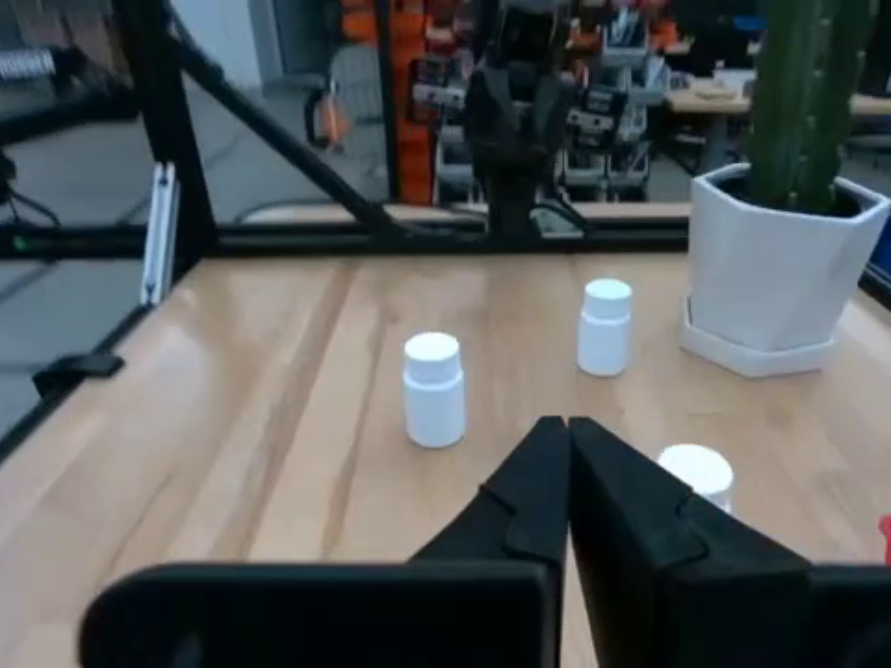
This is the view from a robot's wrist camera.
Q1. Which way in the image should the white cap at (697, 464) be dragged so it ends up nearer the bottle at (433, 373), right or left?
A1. left

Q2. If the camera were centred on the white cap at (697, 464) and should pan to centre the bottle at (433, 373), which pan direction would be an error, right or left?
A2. right

